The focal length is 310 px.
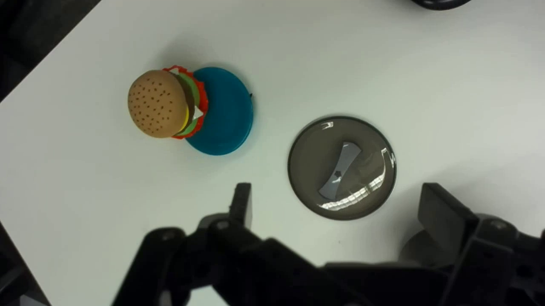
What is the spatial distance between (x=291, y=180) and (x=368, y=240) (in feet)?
0.353

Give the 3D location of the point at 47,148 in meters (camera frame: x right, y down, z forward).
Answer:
(-0.326, -0.008, 0.451)

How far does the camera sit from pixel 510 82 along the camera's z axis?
28.2 centimetres

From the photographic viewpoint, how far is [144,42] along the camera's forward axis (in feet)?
1.225

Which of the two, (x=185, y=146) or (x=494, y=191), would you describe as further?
(x=185, y=146)

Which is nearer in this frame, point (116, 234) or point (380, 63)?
point (380, 63)

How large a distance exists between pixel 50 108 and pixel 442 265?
506 mm

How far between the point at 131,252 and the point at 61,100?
0.232m

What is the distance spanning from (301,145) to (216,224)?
236 millimetres

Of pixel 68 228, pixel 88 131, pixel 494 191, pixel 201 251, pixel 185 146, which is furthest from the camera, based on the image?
pixel 68 228

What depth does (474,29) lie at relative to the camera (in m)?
0.281

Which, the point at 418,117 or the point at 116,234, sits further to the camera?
the point at 116,234

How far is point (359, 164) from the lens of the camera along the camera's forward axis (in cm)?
33.0

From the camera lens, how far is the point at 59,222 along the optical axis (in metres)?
0.474

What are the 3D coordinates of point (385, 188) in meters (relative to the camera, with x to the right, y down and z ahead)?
(0.118, 0.037, 0.330)

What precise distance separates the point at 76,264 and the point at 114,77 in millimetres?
301

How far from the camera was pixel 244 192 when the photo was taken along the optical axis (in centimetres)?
14.3

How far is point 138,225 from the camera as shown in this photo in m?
0.433

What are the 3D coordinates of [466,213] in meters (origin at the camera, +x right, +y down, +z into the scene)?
(0.078, 0.024, 0.127)

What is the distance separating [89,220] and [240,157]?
264mm

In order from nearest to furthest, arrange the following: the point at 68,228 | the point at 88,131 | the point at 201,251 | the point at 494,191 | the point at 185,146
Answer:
the point at 201,251
the point at 494,191
the point at 185,146
the point at 88,131
the point at 68,228

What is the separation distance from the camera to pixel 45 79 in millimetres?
426

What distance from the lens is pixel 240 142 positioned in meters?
0.352
